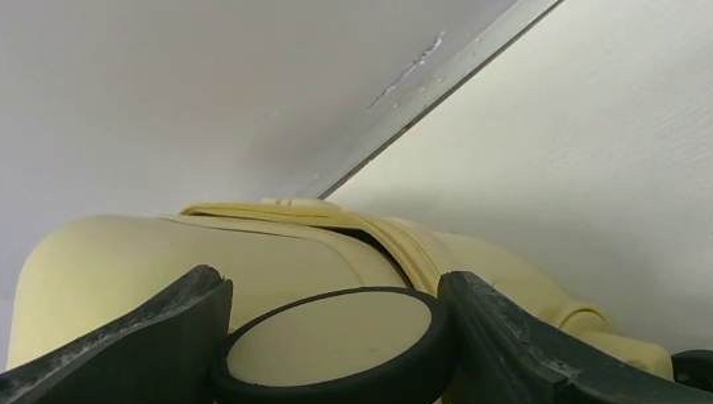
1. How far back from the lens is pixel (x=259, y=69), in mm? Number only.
415
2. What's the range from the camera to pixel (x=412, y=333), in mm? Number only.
114
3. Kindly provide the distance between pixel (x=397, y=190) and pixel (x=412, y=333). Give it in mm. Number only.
317
